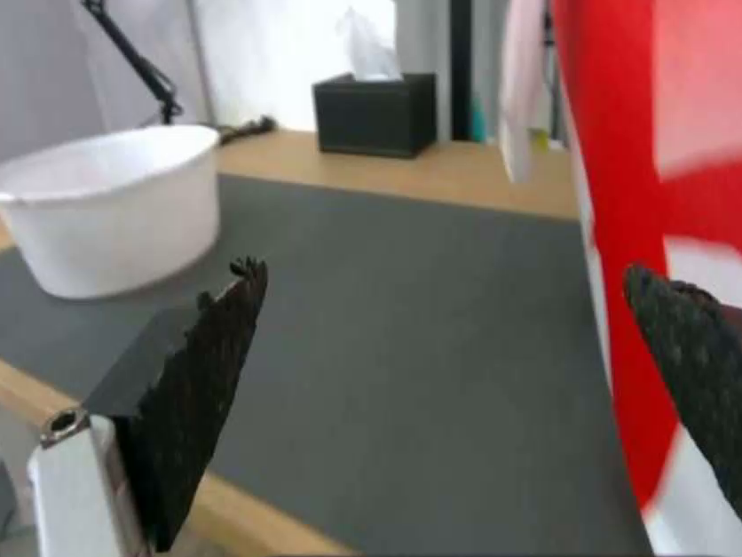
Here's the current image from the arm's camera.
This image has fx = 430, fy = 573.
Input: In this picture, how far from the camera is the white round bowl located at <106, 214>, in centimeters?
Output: Close to 40.1 cm.
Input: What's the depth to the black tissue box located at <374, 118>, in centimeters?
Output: 76.0 cm, roughly.
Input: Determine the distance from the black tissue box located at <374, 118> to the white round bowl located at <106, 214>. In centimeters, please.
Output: It's about 45.4 cm.
